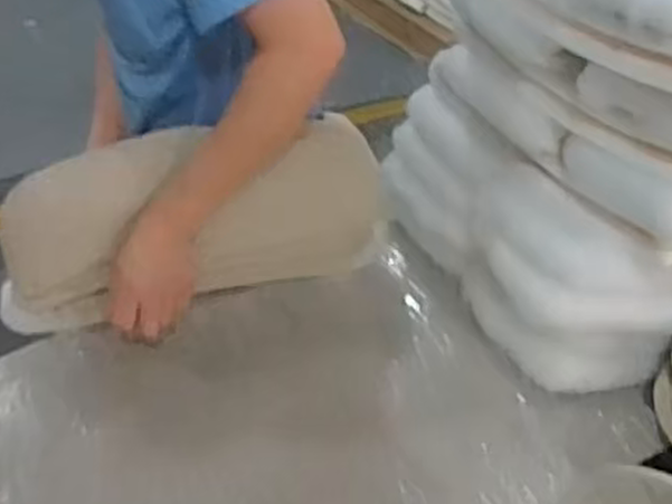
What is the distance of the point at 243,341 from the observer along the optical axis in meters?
1.123

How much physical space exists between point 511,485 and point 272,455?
0.264 m

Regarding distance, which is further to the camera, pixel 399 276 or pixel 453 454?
pixel 399 276

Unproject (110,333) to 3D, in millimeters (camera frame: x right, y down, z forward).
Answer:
(-273, 97, 1120)

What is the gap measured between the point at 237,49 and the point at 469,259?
1.289 feet

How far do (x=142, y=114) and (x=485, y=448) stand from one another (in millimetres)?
590

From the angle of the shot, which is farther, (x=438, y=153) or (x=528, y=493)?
(x=438, y=153)

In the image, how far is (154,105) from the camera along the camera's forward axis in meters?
1.124

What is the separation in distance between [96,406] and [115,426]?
3.7 cm

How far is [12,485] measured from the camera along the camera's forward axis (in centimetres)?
93.8

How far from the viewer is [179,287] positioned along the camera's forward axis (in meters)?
1.050

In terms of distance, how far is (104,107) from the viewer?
1.212 m

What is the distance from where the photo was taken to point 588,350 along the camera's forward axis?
39.45 inches

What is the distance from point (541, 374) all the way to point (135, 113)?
608mm

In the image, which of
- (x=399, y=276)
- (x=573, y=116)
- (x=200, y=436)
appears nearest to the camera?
(x=573, y=116)

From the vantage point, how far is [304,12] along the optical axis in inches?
37.07

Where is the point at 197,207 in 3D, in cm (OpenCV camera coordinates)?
(-15.7, -5.2, 102.9)

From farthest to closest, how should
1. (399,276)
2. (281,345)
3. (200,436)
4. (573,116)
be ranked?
1. (399,276)
2. (281,345)
3. (200,436)
4. (573,116)

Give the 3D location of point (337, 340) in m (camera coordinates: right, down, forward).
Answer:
(0.003, 0.112, 1.147)

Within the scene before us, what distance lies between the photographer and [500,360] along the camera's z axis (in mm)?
1111

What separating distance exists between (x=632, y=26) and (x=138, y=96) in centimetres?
63.0

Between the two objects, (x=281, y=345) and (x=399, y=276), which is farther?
(x=399, y=276)

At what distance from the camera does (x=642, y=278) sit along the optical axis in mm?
930
